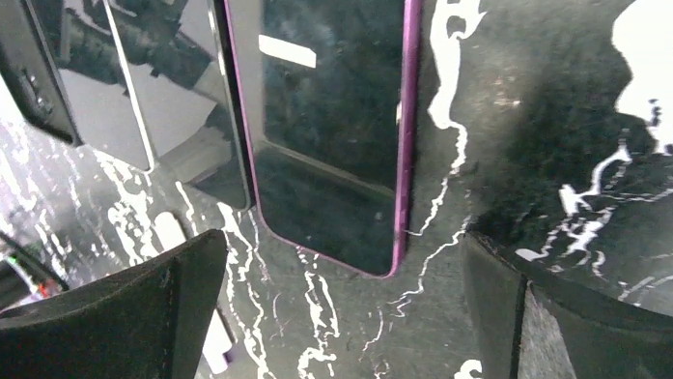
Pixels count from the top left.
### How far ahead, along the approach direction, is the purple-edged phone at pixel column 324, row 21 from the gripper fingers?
1.9 inches.

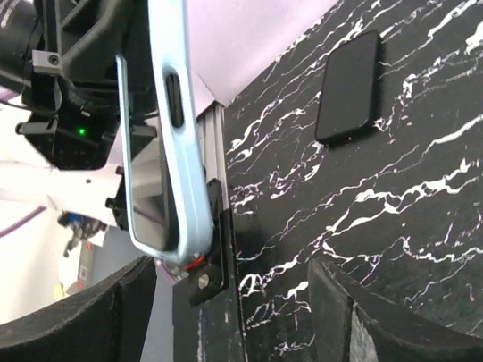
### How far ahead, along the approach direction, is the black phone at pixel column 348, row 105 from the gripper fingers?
12.1 inches.

